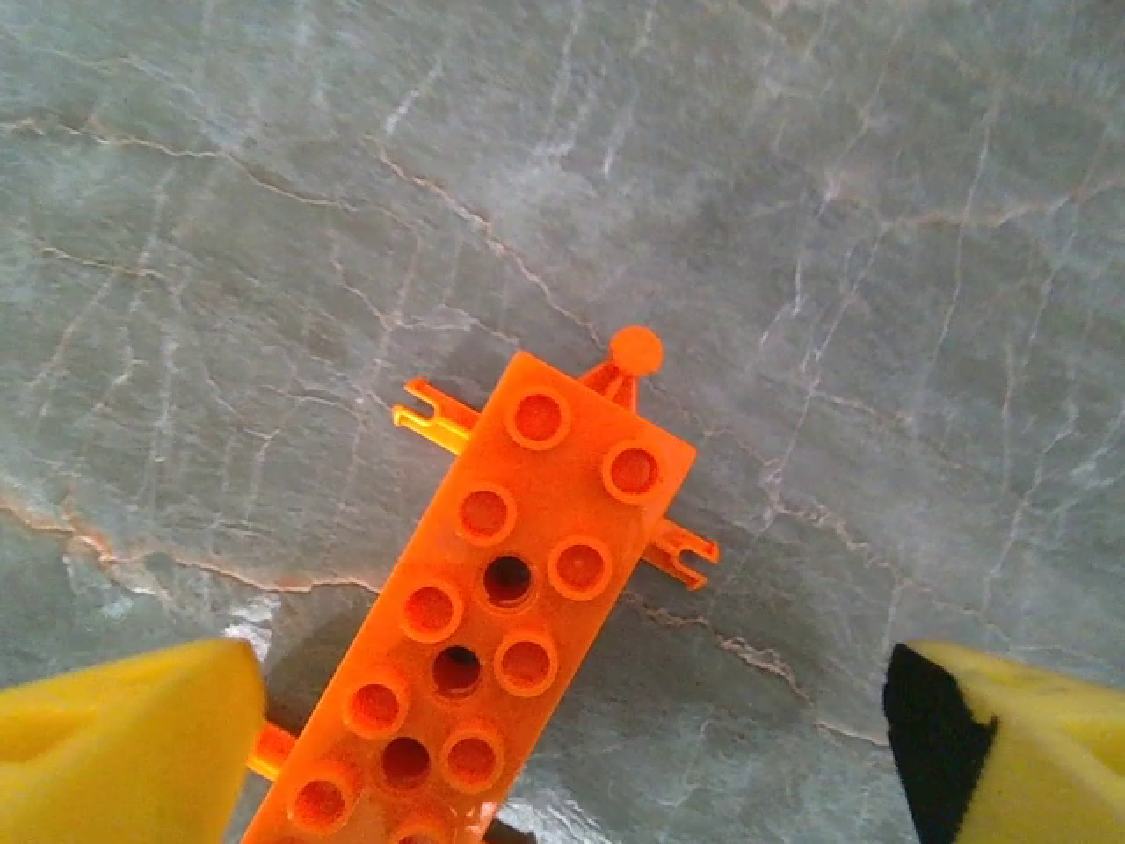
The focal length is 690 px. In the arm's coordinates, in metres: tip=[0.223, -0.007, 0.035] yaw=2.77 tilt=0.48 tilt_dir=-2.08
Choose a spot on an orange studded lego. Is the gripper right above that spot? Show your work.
Orange studded lego: pixel (545, 514)
Going straight down, the gripper lands at: (559, 661)
Gap right in the picture ≈ -0.002 m
Gap up in the picture ≈ 0.022 m
Picture right, in the arm's axes = (cos(yaw), sin(yaw)) = (cos(2.77), sin(2.77)) = (-0.932, 0.363)
Picture up, in the arm's axes = (-sin(yaw), cos(yaw)) = (-0.363, -0.932)
Move = gap right × picture right + gap up × picture up = -0.002 × (-0.932, 0.363) + 0.022 × (-0.363, -0.932) = (-0.006, -0.021) m
Target = tip + move = (0.223, -0.007) + (-0.006, -0.021) = (0.217, -0.028) m
Distance to move = √((-0.006)² + (-0.021)²) = 0.022 m
Lined up (within 0.02 m)? 0.022 ≥ 0.02, so no
